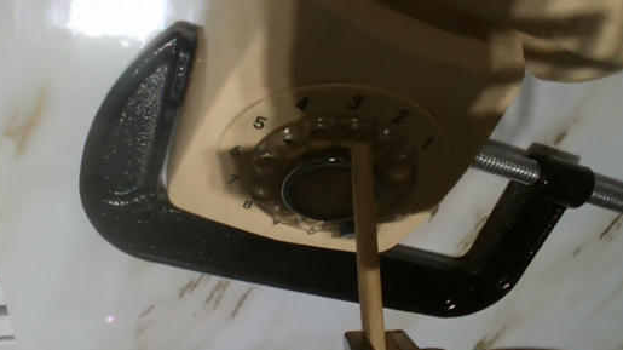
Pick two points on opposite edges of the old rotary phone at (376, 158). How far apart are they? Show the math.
Actual size ~ 30.8 cm
Endpoints: (84, 158), (575, 158)
Apparent size = 575 - 84 = 491 px
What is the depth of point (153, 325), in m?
0.375
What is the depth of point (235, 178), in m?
0.261
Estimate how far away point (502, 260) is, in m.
0.378
